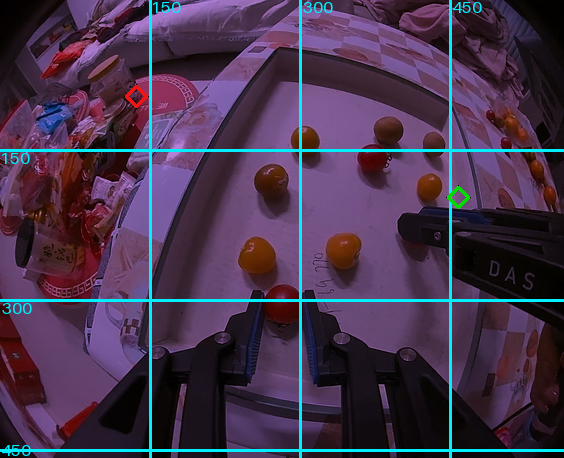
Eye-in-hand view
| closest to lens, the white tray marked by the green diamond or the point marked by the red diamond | white tray marked by the green diamond |
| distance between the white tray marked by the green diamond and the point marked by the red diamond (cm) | 75.7 |
